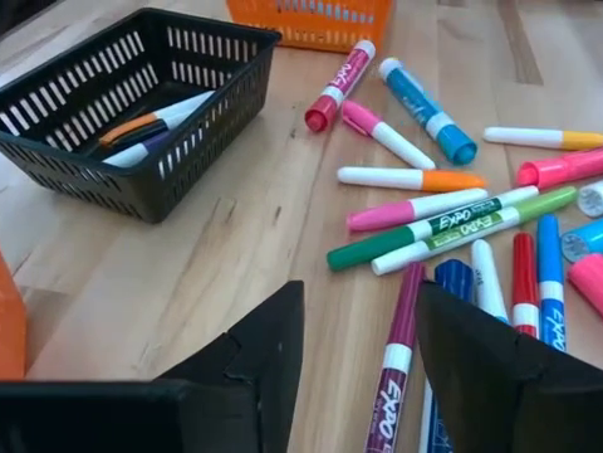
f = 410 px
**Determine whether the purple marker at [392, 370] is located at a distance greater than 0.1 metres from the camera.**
yes

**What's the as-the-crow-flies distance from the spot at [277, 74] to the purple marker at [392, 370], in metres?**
0.263 metres

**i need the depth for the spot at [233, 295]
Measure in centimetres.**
20.0 centimetres

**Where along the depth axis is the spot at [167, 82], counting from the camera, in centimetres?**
32.2 centimetres

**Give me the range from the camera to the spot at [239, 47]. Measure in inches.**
11.2 inches

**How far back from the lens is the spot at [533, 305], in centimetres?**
18.0 centimetres

